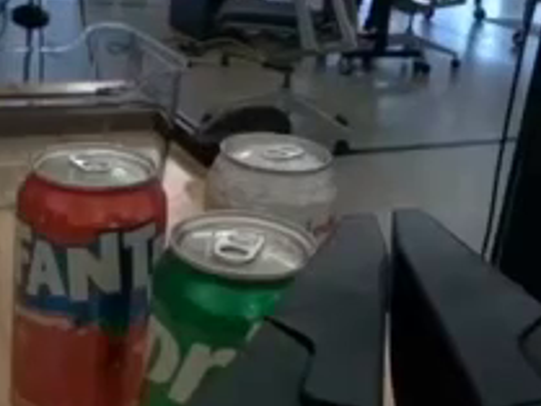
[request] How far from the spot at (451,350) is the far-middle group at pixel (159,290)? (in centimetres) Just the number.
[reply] 23.8
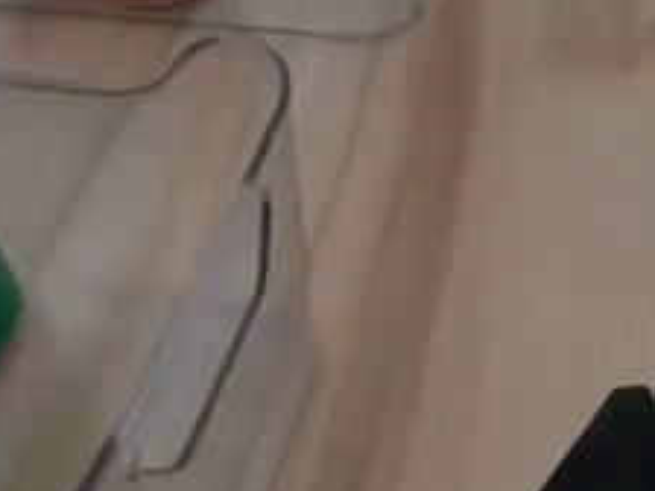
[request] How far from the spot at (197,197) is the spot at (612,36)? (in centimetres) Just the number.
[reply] 19.5
